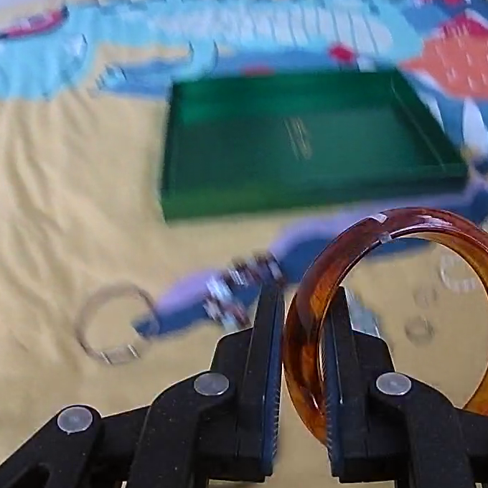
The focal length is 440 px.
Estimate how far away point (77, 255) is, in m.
0.37
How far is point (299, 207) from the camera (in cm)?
40.8
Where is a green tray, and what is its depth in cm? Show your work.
Location: (301, 137)
Edge pixels: (164, 151), (439, 125)
Size in the image = sqrt((439 - 164)^2 + (151 - 125)^2) = 276 px
True size: about 31.1 cm
Distance from the camera = focal length * true size / size in the image = 440 * 31.1 / 276 = 49.6 cm
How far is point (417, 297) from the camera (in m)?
0.34
